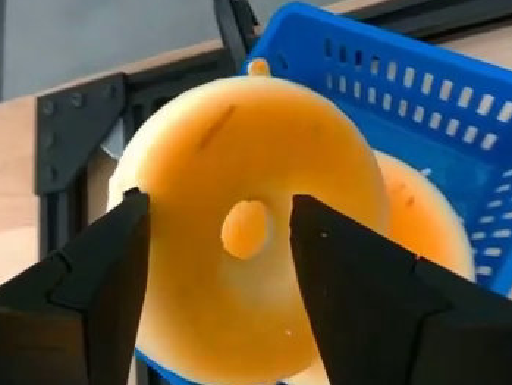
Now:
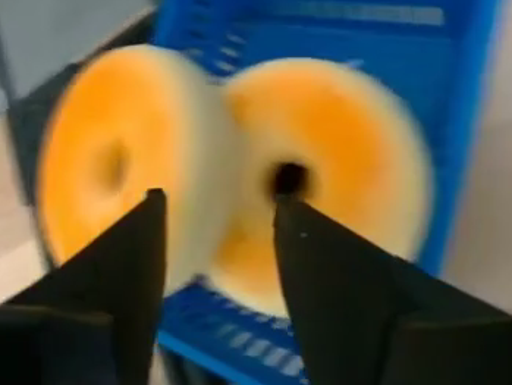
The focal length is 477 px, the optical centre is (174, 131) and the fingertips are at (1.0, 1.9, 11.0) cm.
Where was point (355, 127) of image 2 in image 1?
[421, 228]
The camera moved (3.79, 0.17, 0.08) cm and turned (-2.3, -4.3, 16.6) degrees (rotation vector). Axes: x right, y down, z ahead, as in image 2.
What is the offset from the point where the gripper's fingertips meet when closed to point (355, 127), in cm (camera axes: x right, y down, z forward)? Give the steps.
Same point in image 1: (421, 228)
Lens distortion: small
Without the rotation = (421, 228) rotated by (2.3, 4.3, -16.6) degrees = (482, 130)
Parallax in x = 482 - 355 = 127 px
Pixels from centre = 482 - 174 = 308 px
Depth = (focal length × move right - pixels from centre × move ahead) / parallax = (477 × 3.79 - 308 × 0.08) / 127 = (1807.83 - 24.64) / 127 = 1783.19 / 127 = 14.0 cm
Right of the camera = (x - centre x) × depth / focal length = (355 - 174) × 14.0 / 477 = 5.3 cm
Down from the camera = (y - centre y) × depth / focal length = (127 - 131) × 14.0 / 477 = -0.1 cm
From the fingertips = (right, down, depth) - fingertips = (5.3, -0.1, 14.0) - (1.0, 1.9, 11.0) = (4.3, -2.0, 3.0) cm
Would the fingertips close on that exact spot? no
